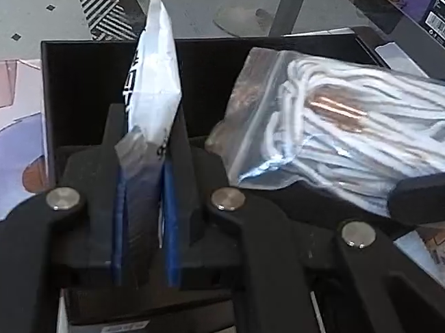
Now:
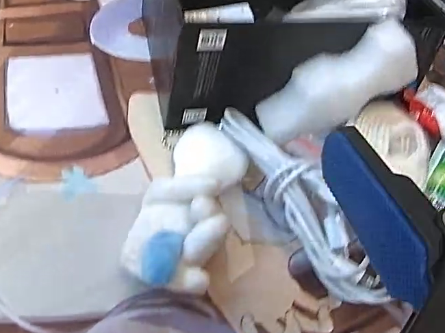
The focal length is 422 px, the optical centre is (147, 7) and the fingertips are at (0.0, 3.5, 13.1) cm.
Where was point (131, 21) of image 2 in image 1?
[27, 164]
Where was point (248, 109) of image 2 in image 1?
out of view
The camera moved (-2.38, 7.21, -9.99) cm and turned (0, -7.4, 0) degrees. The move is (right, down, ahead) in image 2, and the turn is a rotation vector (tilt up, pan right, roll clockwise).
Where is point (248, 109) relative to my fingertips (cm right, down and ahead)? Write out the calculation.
Same point in image 1: out of view, so can't triangulate
Depth ~ 22.1 cm
Right of the camera ~ 5.5 cm
Down from the camera ~ 5.5 cm
From the fingertips = (right, down, depth) - fingertips = (5.5, 5.5, 22.1) - (0.0, 3.5, 13.1) = (5.5, 2.0, 9.0) cm
Is that point where the fingertips would close? no
